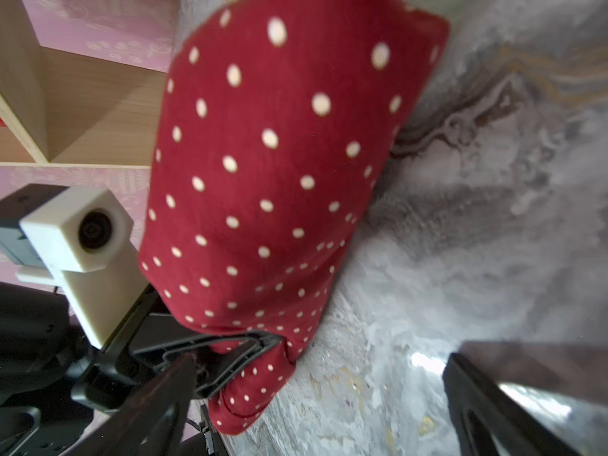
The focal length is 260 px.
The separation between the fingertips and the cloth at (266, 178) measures 70 mm.
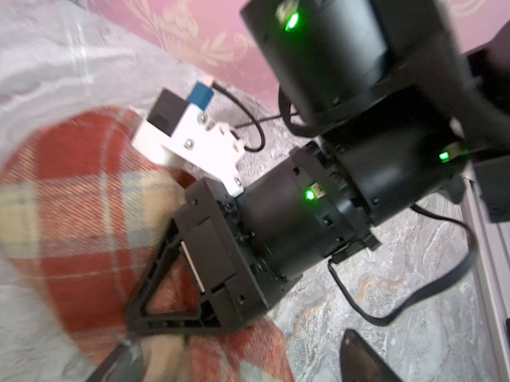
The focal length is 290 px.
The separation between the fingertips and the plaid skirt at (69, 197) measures 134 mm.
